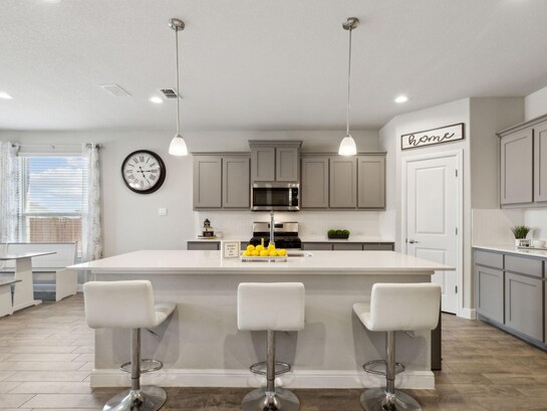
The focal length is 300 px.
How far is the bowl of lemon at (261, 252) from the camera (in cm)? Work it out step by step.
Opposite edges: (241, 253), (287, 253)
True size ≈ 35.4 cm
Size in pixels = 287 − 241 = 46 px
Distance from the camera = focal length × true size ÷ size in pixels = 300 × 35.4 ÷ 46 = 230.9 cm
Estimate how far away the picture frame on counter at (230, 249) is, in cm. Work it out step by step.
Opposite edges: (220, 250), (240, 250)
True size ≈ 16.3 cm
Size in pixels = 240 − 220 = 20 px
Distance from the camera = focal length × true size ÷ size in pixels = 300 × 16.3 ÷ 20 = 244.5 cm
